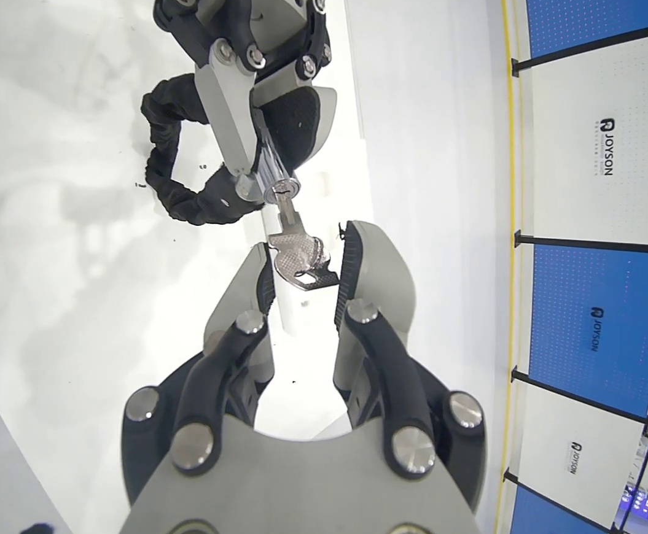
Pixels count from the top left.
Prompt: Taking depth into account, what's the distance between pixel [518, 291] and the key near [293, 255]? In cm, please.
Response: 338.9 cm.

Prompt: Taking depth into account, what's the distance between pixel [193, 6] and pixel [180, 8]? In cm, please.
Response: 0.5 cm.

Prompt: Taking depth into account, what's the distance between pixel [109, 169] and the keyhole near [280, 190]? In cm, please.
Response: 30.4 cm.

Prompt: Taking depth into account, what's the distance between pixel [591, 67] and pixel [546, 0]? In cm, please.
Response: 62.0 cm.

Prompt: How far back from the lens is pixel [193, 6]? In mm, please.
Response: 103 mm.

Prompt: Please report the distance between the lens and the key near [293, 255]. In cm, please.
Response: 11.7 cm.

